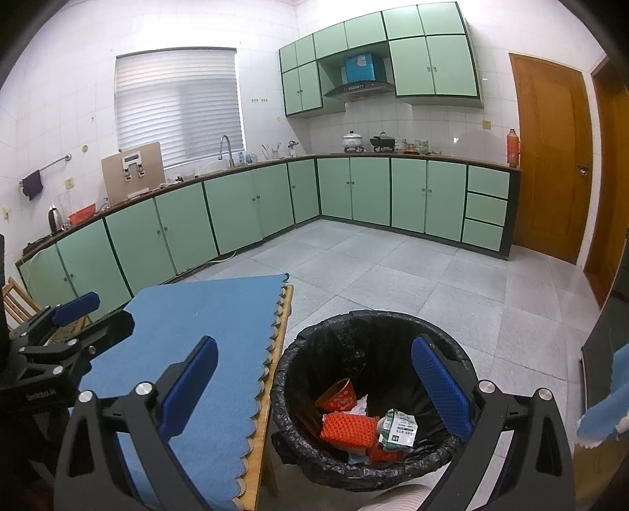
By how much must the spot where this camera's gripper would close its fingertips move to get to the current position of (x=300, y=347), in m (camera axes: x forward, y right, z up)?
(0.288, -0.028, -0.105)

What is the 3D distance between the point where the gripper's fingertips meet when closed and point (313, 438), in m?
0.312

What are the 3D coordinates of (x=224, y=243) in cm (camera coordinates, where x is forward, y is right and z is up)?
(206.7, -81.5, 22.3)

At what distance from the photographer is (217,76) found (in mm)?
1882

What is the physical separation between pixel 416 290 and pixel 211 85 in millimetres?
2805

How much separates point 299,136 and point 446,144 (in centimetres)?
192.7

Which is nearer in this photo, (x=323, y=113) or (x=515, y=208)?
(x=515, y=208)

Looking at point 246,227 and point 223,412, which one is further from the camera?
point 246,227

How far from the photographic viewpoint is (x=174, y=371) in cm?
8.0

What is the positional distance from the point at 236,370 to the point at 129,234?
1.658 metres

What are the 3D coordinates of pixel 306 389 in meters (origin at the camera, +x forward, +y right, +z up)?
(0.412, -0.016, -0.227)

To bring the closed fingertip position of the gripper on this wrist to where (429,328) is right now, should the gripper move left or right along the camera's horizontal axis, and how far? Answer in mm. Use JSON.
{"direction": "right", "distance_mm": 222}

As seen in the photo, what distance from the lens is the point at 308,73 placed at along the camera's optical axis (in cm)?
218.6

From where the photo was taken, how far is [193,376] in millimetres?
85

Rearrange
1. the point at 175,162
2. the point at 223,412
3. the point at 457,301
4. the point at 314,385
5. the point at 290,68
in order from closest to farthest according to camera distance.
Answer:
the point at 223,412 → the point at 314,385 → the point at 457,301 → the point at 175,162 → the point at 290,68

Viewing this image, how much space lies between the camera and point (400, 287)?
58.34 inches

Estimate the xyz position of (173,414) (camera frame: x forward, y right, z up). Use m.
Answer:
(0.065, -0.052, -0.054)

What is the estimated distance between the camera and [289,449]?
11.23 inches

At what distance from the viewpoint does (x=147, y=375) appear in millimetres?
377

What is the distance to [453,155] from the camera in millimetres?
1983

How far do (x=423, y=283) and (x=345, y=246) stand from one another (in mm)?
832

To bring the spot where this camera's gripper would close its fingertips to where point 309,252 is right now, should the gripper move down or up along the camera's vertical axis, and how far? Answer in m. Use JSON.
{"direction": "up", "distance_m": 0.172}

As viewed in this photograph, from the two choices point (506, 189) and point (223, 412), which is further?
point (506, 189)

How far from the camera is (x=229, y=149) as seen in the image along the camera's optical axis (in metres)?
2.191

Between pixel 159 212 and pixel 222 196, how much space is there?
58.2cm

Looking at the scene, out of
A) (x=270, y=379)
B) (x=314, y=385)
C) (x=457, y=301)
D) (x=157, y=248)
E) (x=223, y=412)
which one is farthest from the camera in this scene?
(x=157, y=248)

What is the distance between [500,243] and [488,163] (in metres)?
0.666
